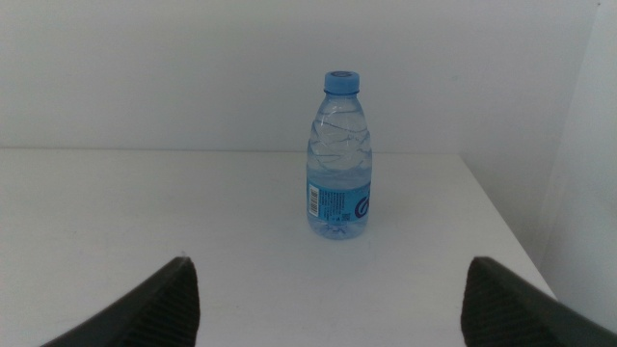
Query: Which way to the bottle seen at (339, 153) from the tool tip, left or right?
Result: right
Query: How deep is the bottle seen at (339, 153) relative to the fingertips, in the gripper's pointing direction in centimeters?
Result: approx. 28.7 cm
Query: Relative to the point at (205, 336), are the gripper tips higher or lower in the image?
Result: higher
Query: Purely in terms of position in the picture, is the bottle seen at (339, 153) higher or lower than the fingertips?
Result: higher
